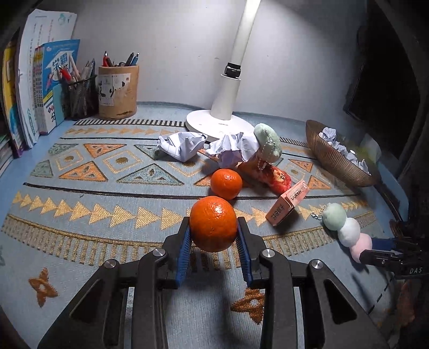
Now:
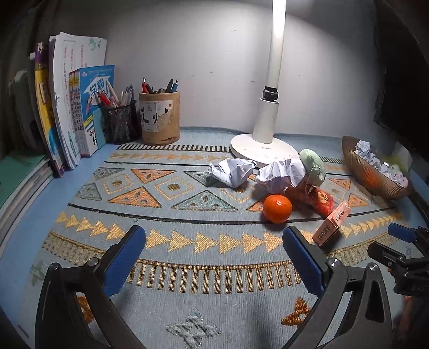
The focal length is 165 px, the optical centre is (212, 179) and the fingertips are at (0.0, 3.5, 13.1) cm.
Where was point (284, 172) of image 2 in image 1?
[235, 145]
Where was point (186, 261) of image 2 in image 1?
[126, 237]
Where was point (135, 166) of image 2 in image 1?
[87, 141]
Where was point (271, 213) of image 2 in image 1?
[218, 188]
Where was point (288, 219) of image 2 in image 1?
[237, 195]
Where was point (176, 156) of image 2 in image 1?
[129, 130]
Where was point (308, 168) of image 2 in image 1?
[262, 143]
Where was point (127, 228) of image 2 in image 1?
[73, 203]
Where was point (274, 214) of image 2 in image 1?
[222, 189]
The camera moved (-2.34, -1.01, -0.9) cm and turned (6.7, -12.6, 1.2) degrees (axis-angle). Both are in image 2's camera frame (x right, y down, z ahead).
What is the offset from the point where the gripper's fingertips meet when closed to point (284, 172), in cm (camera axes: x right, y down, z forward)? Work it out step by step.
Same point in image 1: (235, 145)
Lens distortion: too large to triangulate
Estimated depth ≈ 21.0 cm
Right of the camera ≈ 9.8 cm
Down from the camera ≈ -1.0 cm
From the fingertips = (right, down, depth) - fingertips = (9.8, -1.0, 21.0) - (0.0, 3.5, 13.1) = (9.8, -4.5, 7.9) cm
Between the fingers? no
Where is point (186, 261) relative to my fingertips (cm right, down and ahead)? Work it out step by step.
Same point in image 1: (126, 237)
Lens distortion: too large to triangulate
Estimated depth ≈ 15.3 cm
Right of the camera ≈ -2.7 cm
Down from the camera ≈ 8.4 cm
From the fingertips = (right, down, depth) - fingertips = (-2.7, 8.4, 15.3) - (0.0, 3.5, 13.1) = (-2.7, 4.9, 2.2) cm
Between the fingers? no
